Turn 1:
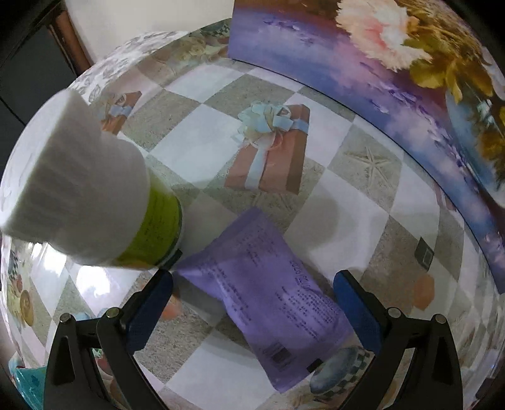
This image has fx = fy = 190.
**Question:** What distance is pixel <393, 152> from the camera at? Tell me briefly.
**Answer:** Depth: 14.0 cm.

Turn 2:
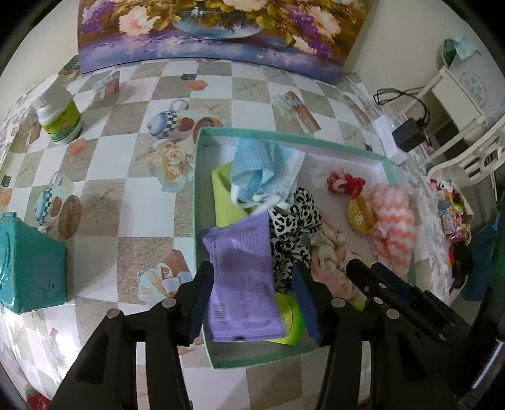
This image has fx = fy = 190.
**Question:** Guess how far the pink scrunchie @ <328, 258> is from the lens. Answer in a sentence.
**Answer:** I'd say 17.4 cm.

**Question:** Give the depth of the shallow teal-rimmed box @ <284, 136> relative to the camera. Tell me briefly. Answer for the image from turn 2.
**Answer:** Approximately 21.3 cm.

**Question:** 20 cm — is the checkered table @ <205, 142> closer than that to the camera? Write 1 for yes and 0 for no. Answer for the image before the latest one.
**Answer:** 1

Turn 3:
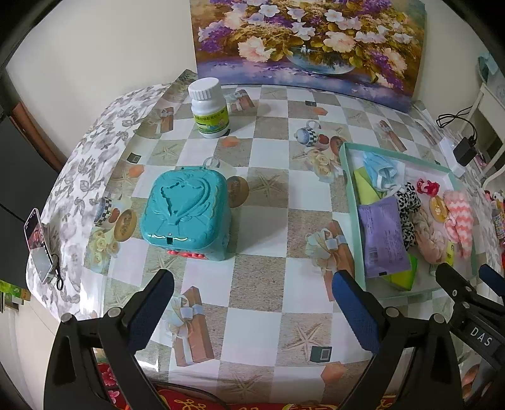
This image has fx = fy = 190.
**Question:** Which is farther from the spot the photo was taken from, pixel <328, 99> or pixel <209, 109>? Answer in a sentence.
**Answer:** Pixel <328, 99> is deeper.

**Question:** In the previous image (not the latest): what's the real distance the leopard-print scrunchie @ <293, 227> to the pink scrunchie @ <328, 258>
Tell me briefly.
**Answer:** Best guess: 5.3 cm.

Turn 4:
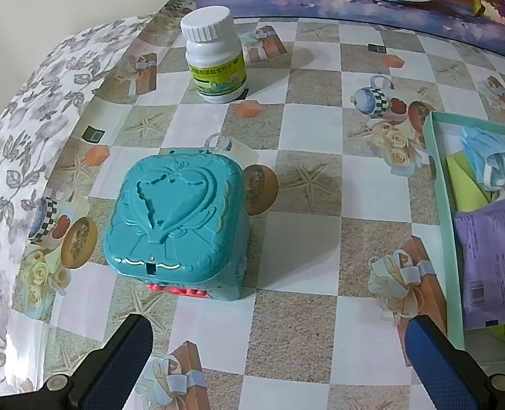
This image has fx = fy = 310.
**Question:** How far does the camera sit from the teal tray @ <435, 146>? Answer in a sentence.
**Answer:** That's 23.8 cm.

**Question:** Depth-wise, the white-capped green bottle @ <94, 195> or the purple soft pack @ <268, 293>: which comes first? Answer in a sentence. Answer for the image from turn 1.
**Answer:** The closer one is the white-capped green bottle.

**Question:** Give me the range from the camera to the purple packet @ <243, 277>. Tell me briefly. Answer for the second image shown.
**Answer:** Estimated at 14.1 cm.

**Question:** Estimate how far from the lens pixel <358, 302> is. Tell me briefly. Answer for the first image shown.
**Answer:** 7.8 cm or so.

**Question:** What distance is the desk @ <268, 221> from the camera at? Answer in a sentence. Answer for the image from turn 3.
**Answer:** Its depth is about 25.3 cm.

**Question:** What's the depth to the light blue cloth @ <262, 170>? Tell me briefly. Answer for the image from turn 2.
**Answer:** Estimated at 14.9 cm.

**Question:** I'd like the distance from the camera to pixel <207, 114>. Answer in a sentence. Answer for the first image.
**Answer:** Pixel <207, 114> sits about 15.0 cm away.

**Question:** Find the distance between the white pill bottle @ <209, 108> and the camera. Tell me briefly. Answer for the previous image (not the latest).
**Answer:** 26.3 cm or so.

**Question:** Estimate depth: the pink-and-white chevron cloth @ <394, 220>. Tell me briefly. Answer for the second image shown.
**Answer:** Estimated at 19.0 cm.

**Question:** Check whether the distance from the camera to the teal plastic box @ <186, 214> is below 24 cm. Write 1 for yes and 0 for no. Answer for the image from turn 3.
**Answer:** 1

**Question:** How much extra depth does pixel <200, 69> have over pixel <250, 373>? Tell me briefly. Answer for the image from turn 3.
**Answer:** Just about 21.3 cm.

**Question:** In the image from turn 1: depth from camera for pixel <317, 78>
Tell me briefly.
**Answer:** Maybe 14.9 cm.

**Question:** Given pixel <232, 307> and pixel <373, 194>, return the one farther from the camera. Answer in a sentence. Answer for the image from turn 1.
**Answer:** Pixel <373, 194> is deeper.

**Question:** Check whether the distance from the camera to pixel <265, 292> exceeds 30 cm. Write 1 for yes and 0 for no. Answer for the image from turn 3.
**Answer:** 0

